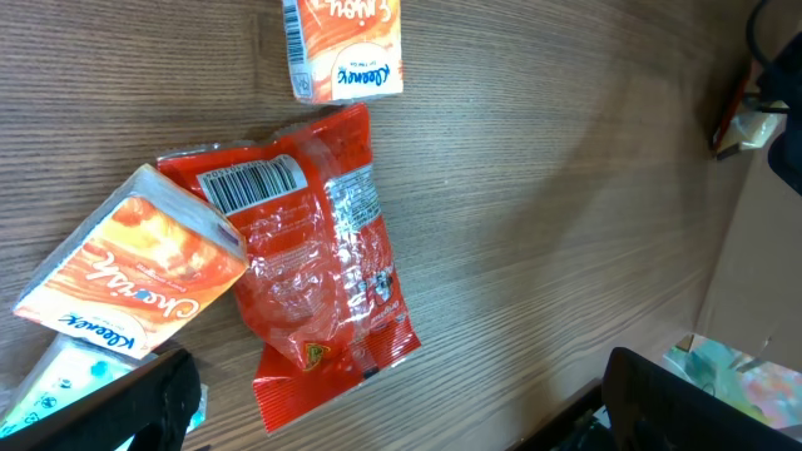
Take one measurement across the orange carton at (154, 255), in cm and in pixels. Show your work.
True size ≈ 7.2 cm
Opposite edges: (74, 336), (206, 204)
Size in pixels = √((206 − 74)² + (336 − 204)²) = 187 px
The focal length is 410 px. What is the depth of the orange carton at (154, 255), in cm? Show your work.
Distance = focal length × true size / size in pixels = 410 × 7.2 / 187 = 15.8 cm
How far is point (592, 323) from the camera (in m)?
0.533
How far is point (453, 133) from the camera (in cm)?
28.8
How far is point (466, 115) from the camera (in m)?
0.291
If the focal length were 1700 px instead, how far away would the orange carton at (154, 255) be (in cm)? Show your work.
Distance = focal length × true size / size in pixels = 1700 × 7.2 / 187 = 65.5 cm
